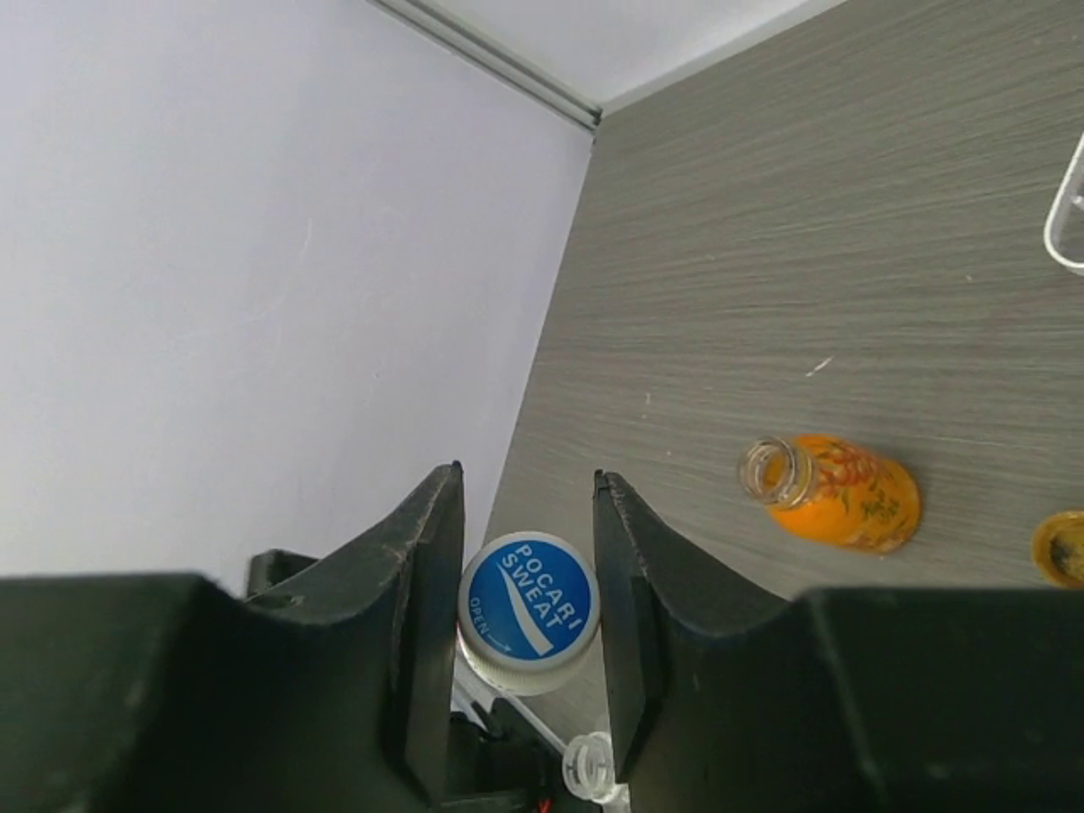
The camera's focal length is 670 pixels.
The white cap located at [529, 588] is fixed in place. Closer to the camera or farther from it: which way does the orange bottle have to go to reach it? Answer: closer
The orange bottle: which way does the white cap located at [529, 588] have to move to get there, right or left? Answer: right
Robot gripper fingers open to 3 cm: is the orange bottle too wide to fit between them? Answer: Yes.
